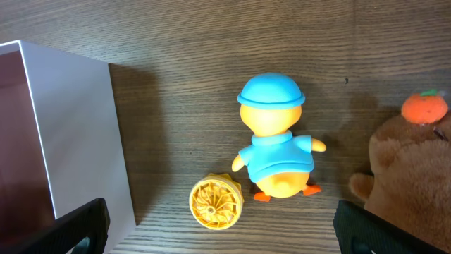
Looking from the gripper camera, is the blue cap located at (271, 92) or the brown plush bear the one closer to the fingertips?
the blue cap
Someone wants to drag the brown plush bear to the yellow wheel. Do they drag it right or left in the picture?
left
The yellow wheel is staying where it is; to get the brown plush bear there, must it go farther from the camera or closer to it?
farther
